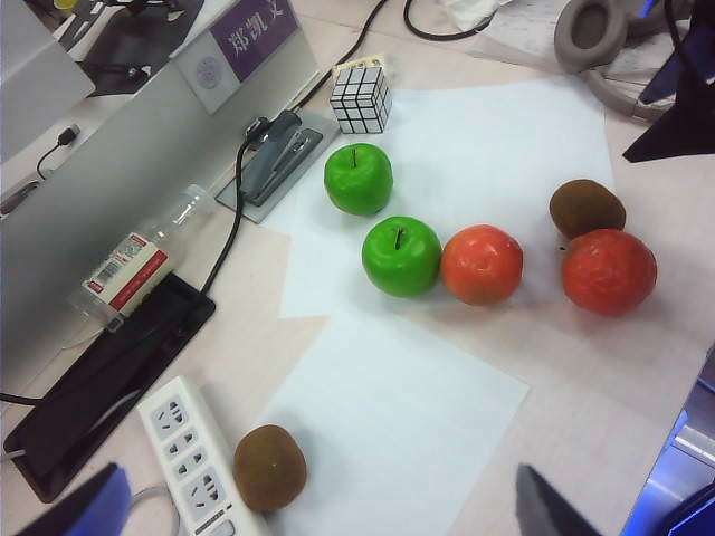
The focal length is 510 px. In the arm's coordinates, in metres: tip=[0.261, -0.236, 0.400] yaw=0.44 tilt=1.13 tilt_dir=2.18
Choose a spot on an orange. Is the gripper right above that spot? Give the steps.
Orange: pixel (483, 265)
Where the gripper would land: below the image
Gap right in the image ≈ 0.014 m
Gap up in the image ≈ 0.237 m
Image right, in the arm's axes = (cos(yaw), sin(yaw)) = (cos(0.44), sin(0.44)) = (0.905, 0.426)
Image up, in the arm's axes = (-sin(yaw), cos(yaw)) = (-0.426, 0.905)
Move = gap right × image right + gap up × image up = 0.014 × (0.905, 0.426) + 0.237 × (-0.426, 0.905) = (-0.088, 0.220) m
Target = tip + move = (0.261, -0.236) + (-0.088, 0.220) = (0.173, -0.016) m
Distance to move = √((-0.088)² + 0.220²) = 0.237 m
Lined up (within 0.02 m)? 0.237 ≥ 0.02, so no
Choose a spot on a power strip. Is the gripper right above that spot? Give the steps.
Power strip: pixel (189, 451)
Where the gripper would land: below the image
Gap right in the image ≈ -0.277 m
Gap up in the image ≈ 0.103 m
Image right, in the arm's axes = (cos(yaw), sin(yaw)) = (cos(0.44), sin(0.44)) = (0.905, 0.426)
Image up, in the arm's axes = (-sin(yaw), cos(yaw)) = (-0.426, 0.905)
Move = gap right × image right + gap up × image up = -0.277 × (0.905, 0.426) + 0.103 × (-0.426, 0.905) = (-0.295, -0.025) m
Target = tip + move = (0.261, -0.236) + (-0.295, -0.025) = (-0.034, -0.261) m
Distance to move = √((-0.295)² + (-0.025)²) = 0.296 m
Lined up (within 0.02 m)? 0.296 ≥ 0.02, so no
